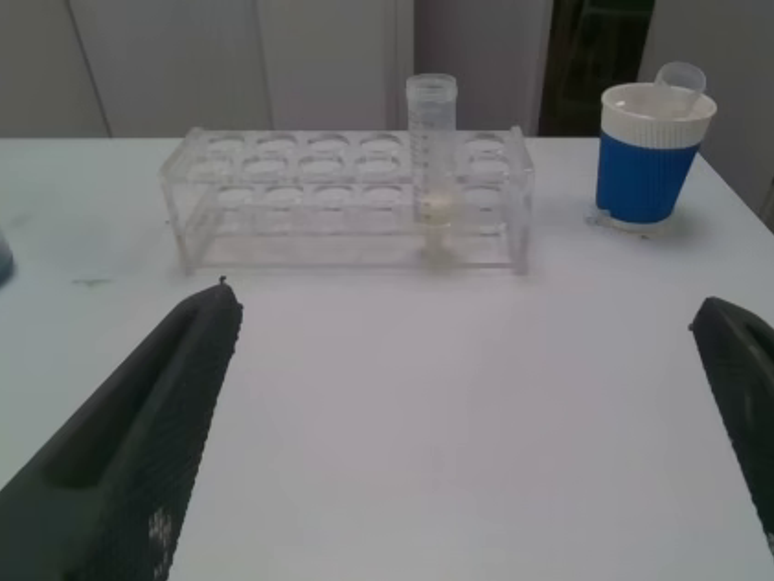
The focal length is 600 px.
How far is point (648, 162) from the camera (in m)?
0.417
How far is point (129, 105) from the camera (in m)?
1.366
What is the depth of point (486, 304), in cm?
38.4
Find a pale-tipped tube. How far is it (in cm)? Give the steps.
Position in the image: (434, 157)
Edge pixels: (432, 74), (432, 263)
Size in pixels = 263 - 74 = 189 px
Real size: about 12.1 cm
Distance from the camera = focal length * real size / size in pixels = 600 * 12.1 / 189 = 38.4 cm
